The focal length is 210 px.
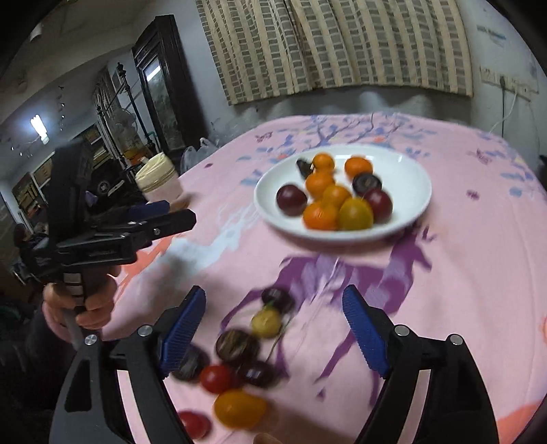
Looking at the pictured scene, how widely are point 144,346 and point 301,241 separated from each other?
20.8 cm

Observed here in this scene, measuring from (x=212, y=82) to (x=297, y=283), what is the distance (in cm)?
160.8

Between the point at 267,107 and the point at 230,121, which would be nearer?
the point at 267,107

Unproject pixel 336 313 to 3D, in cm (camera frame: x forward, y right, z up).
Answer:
(17.1, 5.5, -7.1)

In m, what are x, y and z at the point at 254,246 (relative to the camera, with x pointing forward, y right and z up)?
(0.267, -0.025, -0.017)

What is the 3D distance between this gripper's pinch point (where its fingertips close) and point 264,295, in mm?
60

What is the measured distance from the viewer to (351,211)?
0.666ft

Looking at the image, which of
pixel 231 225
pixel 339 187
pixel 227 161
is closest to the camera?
pixel 339 187

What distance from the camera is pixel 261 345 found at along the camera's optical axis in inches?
6.60

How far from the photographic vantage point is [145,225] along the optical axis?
134 millimetres

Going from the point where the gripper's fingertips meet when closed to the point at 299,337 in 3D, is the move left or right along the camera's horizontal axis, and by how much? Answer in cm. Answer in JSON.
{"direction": "right", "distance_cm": 2.1}

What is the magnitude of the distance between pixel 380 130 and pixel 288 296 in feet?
1.540

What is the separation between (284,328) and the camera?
17.6 centimetres

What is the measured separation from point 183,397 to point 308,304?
153 millimetres

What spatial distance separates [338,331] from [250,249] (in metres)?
0.149

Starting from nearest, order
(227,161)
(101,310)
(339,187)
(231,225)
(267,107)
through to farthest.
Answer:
(101,310)
(339,187)
(231,225)
(227,161)
(267,107)

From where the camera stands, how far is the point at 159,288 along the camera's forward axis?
0.832ft

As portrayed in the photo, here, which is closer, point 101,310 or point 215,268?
point 101,310

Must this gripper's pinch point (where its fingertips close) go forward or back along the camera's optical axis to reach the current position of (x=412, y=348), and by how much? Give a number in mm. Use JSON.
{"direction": "back", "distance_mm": 70}

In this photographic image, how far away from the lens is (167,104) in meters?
1.299

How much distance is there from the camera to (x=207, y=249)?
29.0cm

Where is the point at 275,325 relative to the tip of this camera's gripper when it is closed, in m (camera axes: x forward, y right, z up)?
(0.036, -0.001, -0.042)

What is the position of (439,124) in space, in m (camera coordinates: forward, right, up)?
(0.411, 0.481, 0.315)

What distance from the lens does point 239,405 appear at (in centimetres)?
10.7

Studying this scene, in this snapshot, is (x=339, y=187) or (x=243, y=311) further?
(x=339, y=187)

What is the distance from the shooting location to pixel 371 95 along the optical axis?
0.802 meters

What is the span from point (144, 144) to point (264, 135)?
202.6 cm
